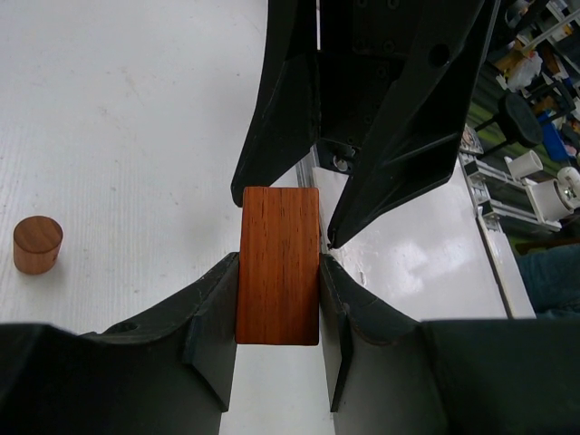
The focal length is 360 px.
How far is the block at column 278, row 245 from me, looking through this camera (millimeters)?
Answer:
Estimated at 131 millimeters.
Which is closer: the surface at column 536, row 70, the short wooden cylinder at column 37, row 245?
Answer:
Pretty sure it's the short wooden cylinder at column 37, row 245.
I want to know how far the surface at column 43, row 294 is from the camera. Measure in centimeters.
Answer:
Roughly 28.4 centimeters from the viewpoint.
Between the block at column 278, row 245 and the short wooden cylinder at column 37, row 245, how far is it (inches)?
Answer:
That's roughly 8.1 inches.
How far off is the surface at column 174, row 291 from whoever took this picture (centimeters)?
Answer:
It's about 34.8 centimeters away.
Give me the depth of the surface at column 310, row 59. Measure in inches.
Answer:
Approximately 6.7 inches.
